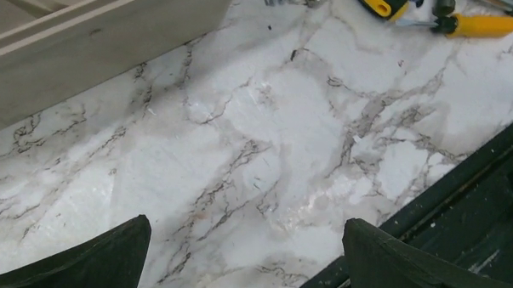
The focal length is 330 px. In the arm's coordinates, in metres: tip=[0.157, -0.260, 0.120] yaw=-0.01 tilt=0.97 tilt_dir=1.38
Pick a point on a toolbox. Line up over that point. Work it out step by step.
Toolbox: at (470, 220)
Going straight down, the gripper lands at: (218, 220)
Error right in the image ≈ 0.233 m
Error up in the image ≈ -0.003 m
Image right, in the arm's axes = (cos(yaw), sin(yaw)) = (cos(-0.01), sin(-0.01)) = (1.000, -0.010)
Image up, in the arm's axes = (-sin(yaw), cos(yaw)) = (0.010, 1.000)
Move = error right × image right + error up × image up = 0.233 × (1.000, -0.010) + (-0.003) × (0.010, 1.000) = (0.233, -0.005) m
New position = tip + move = (0.157, -0.260) + (0.233, -0.005) = (0.390, -0.265) m
Length of the move = √(0.233² + (-0.005)²) = 0.233 m
Lined up before the move (within 0.02 m)? 0.233 ≥ 0.02, so no
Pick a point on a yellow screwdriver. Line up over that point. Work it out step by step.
Yellow screwdriver: at (457, 25)
Going straight down, the gripper lands at: (218, 220)
Error right in the image ≈ 0.207 m
Error up in the image ≈ 0.171 m
Image right, in the arm's axes = (cos(yaw), sin(yaw)) = (cos(-0.01), sin(-0.01)) = (1.000, -0.010)
Image up, in the arm's axes = (-sin(yaw), cos(yaw)) = (0.010, 1.000)
Move = error right × image right + error up × image up = 0.207 × (1.000, -0.010) + 0.171 × (0.010, 1.000) = (0.209, 0.169) m
New position = tip + move = (0.157, -0.260) + (0.209, 0.169) = (0.366, -0.091) m
Length of the move = √(0.209² + 0.169²) = 0.269 m
Lined up before the move (within 0.02 m)? 0.269 ≥ 0.02, so no
